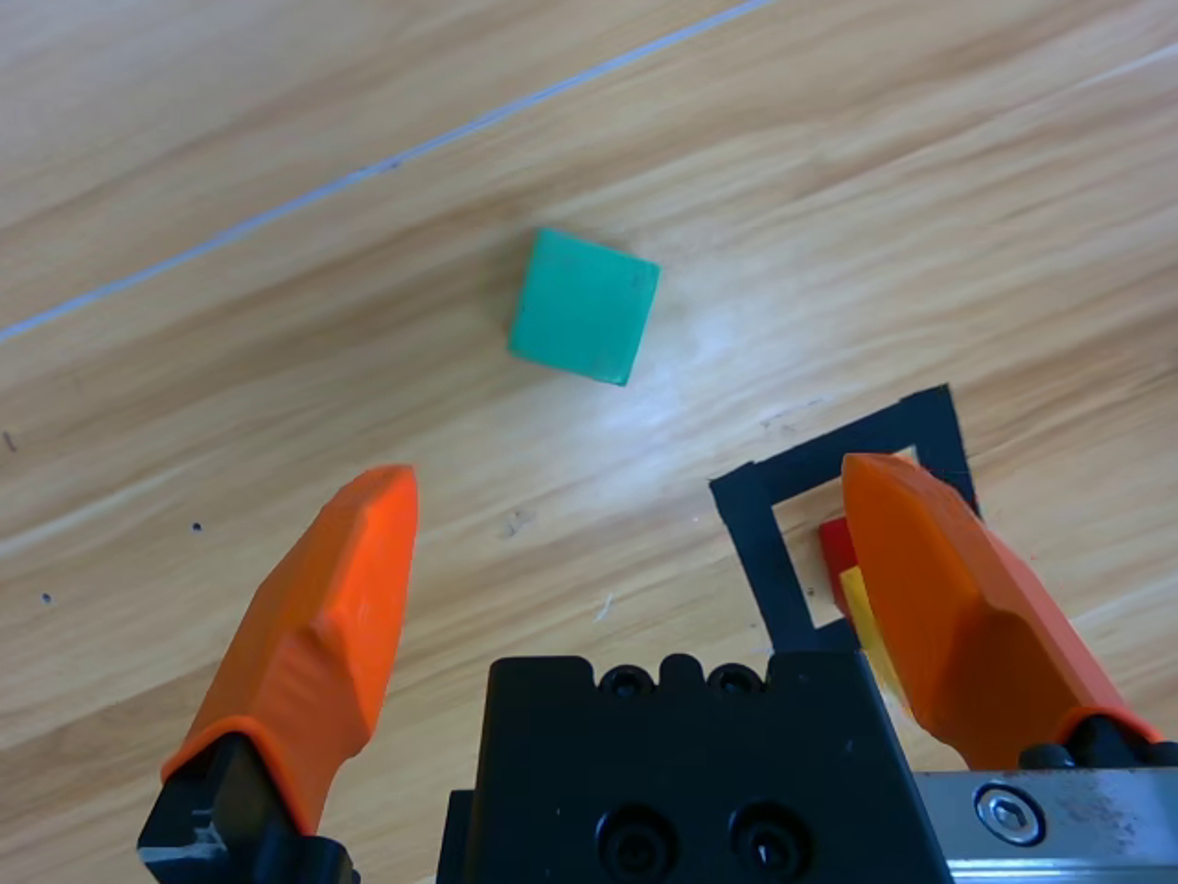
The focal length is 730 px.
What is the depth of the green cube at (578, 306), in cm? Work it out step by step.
Real size ≈ 4.1 cm
Edges: (519, 288), (644, 328)
Size in the image = √((644 - 519)² + (328 - 288)²) = 131 px
Depth = focal length × real size / size in the image = 730 × 4.1 / 131 = 22.8 cm
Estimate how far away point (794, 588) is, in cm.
30.6
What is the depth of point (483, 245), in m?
0.256
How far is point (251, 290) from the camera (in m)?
0.254
